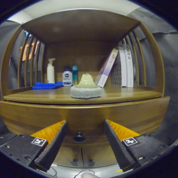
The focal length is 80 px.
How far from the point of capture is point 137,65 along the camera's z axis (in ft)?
1.014

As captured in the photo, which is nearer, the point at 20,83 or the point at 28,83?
the point at 20,83

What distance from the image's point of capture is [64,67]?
0.466m

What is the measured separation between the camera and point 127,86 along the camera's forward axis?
0.355 meters

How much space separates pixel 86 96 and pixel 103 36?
1.548 ft

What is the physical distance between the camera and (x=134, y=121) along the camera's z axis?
0.505 feet

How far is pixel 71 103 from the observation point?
0.513 feet

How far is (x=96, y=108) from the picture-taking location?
0.144 m

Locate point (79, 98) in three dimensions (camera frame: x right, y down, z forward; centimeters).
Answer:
(-2.0, 2.3, 16.3)

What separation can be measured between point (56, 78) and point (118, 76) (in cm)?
38.6

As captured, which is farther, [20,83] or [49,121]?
[20,83]

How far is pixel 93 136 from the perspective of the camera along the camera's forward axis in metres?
0.149

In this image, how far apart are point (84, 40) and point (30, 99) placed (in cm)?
52.9

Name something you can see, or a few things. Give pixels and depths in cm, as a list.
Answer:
- white pump bottle (51, 71): 41.3 cm
- small lotion bottle (67, 77): 46.2 cm
- pale handle (86, 81): 17.5 cm
- folded blue cloth (47, 85): 35.3 cm
- countertop (123, 95): 18.6 cm

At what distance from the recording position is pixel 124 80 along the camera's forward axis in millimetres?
356

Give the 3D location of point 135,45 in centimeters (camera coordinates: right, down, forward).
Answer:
(23.9, -25.3, 28.7)

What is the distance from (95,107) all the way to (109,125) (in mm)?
47

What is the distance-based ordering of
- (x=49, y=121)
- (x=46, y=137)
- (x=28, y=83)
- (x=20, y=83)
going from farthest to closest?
(x=28, y=83), (x=20, y=83), (x=49, y=121), (x=46, y=137)
